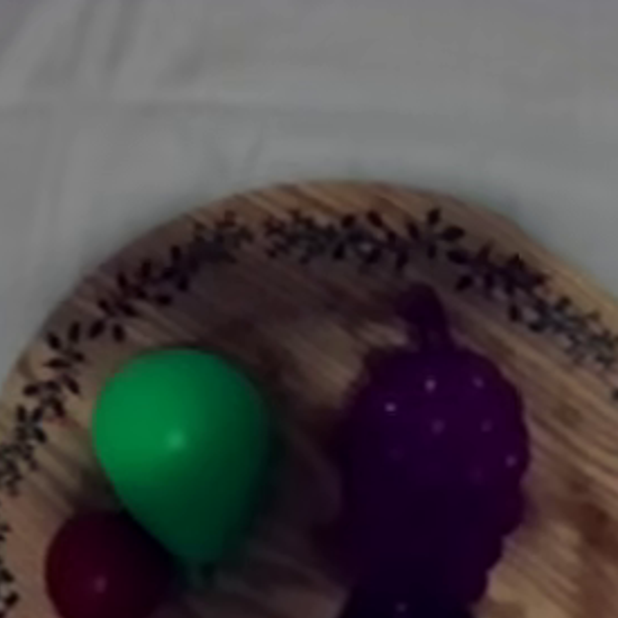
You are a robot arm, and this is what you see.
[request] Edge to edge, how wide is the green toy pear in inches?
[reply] 2.7 inches
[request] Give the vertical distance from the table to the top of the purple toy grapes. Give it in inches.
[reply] 2.0 inches
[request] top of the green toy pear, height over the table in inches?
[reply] 2.2 inches
